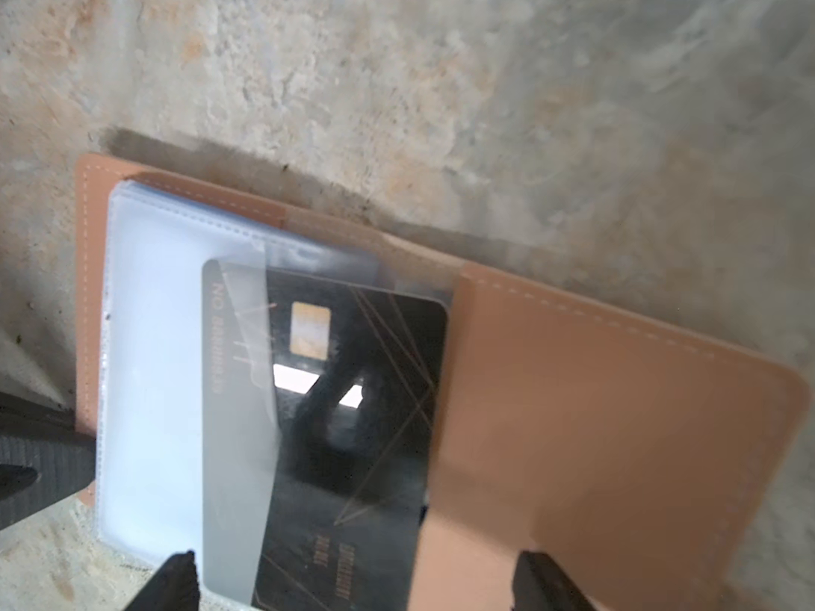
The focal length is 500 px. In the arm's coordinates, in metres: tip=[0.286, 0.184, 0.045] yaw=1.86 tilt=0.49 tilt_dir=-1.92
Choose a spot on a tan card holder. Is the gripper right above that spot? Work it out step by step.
Tan card holder: pixel (615, 431)
Spot straight below the gripper: (385, 521)
Offset right in the image ≈ 0.044 m
Offset up in the image ≈ 0.026 m
Image right, in the arm's axes = (cos(yaw), sin(yaw)) = (cos(1.86), sin(1.86)) = (-0.285, 0.958)
Image up, in the arm's axes = (-sin(yaw), cos(yaw)) = (-0.958, -0.285)
Move = offset right * image right + offset up * image up = 0.044 * (-0.285, 0.958) + 0.026 * (-0.958, -0.285) = (-0.037, 0.035) m
New position = tip + move = (0.286, 0.184) + (-0.037, 0.035) = (0.249, 0.219) m
Distance to move = sqrt((-0.037)^2 + 0.035^2) = 0.051 m
Lined up (within 0.02 m)? 0.051 >= 0.02, so no
